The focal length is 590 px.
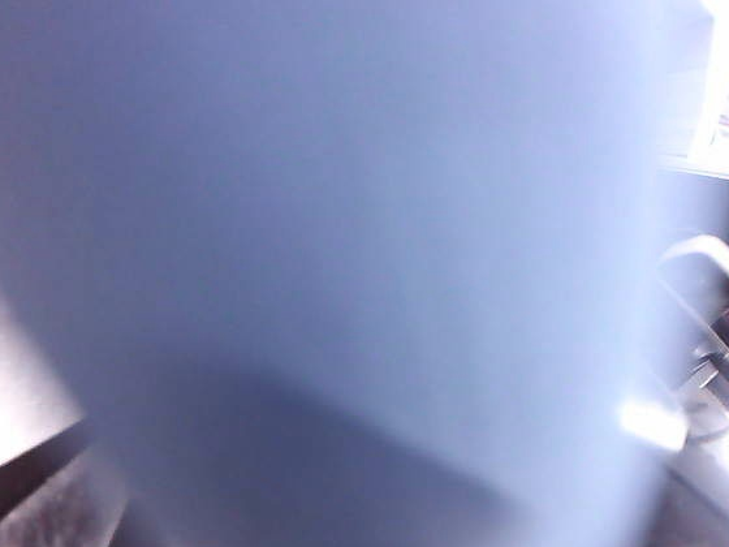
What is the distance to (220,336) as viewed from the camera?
0.501ft

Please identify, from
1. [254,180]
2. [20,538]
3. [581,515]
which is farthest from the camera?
[254,180]

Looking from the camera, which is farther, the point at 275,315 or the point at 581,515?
the point at 275,315

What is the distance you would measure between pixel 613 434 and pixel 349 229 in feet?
0.287

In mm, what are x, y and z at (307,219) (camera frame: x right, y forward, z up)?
(-16, 169, 16)

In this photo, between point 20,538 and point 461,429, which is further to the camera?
point 461,429

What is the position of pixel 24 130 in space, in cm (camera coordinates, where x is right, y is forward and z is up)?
(-11.1, 19.3, 4.7)

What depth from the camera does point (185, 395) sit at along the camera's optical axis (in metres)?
0.143

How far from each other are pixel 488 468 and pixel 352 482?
1.25 inches

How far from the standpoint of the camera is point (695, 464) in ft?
0.286

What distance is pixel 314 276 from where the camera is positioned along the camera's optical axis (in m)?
0.166

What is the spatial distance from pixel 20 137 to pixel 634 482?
0.200 metres

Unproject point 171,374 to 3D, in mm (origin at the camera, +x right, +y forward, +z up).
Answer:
(-49, 150, -25)

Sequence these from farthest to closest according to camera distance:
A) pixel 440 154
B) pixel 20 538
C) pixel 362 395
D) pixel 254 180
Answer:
pixel 440 154 → pixel 254 180 → pixel 362 395 → pixel 20 538

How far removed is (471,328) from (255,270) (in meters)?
0.072

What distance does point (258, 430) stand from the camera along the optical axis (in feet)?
0.417

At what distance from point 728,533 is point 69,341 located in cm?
17.8

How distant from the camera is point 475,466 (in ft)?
0.413

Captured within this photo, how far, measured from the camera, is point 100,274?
180 millimetres

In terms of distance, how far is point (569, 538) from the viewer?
10.0 centimetres

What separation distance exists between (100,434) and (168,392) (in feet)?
0.056

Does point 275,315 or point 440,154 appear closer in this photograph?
point 275,315

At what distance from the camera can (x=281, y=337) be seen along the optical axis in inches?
6.03
